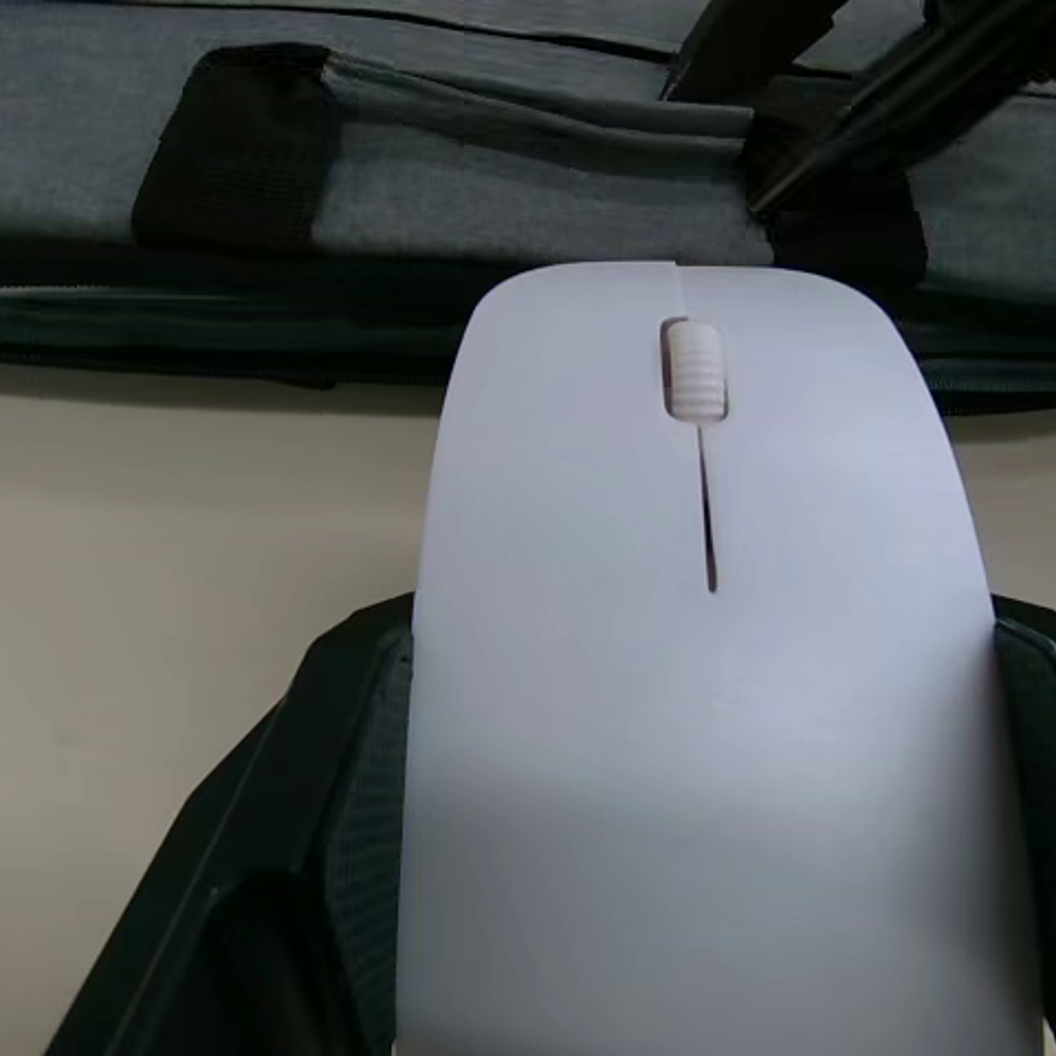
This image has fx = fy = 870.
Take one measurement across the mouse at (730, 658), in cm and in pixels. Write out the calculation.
Real size ≈ 5.2 cm
Opposite edges: (414, 658), (993, 658)
Size in pixels = 993 − 414 = 579 px
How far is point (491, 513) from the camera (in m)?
0.084
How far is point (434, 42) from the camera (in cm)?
20.4
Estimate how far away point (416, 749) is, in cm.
7.4
